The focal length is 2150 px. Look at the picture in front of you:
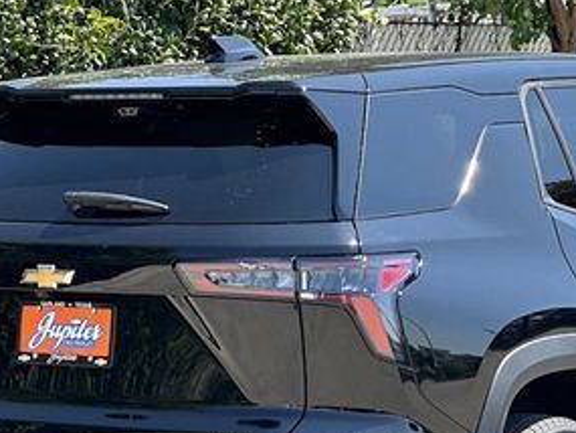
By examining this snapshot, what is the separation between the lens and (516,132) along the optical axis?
6355 mm

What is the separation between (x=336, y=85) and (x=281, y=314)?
72 cm

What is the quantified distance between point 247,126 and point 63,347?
2.56ft

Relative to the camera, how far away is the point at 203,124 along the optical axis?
5.96 m

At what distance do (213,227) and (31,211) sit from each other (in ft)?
2.08

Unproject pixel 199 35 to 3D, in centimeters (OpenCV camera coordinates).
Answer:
(-39, -79, 945)

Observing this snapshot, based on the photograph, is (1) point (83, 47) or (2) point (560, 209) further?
(1) point (83, 47)

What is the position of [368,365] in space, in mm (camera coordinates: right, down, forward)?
(209, 385, 5558)

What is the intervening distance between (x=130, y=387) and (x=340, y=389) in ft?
1.93

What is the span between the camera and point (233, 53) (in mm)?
7033

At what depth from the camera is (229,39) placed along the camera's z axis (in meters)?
7.16

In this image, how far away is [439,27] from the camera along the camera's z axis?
13099 mm

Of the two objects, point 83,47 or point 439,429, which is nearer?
point 439,429

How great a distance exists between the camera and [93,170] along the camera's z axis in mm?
6054

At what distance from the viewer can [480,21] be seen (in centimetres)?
1333

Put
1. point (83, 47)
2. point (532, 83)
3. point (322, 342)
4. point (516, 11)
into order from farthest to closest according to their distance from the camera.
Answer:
point (516, 11)
point (83, 47)
point (532, 83)
point (322, 342)

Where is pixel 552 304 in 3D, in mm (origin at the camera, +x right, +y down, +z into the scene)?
(751, 250, 6064)

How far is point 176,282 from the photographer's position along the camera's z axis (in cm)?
568

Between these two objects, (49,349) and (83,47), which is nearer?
(49,349)

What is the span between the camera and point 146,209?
5823mm

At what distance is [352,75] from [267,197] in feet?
1.64

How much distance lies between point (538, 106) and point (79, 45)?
2.88m

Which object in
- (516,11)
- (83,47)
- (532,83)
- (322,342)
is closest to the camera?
(322,342)
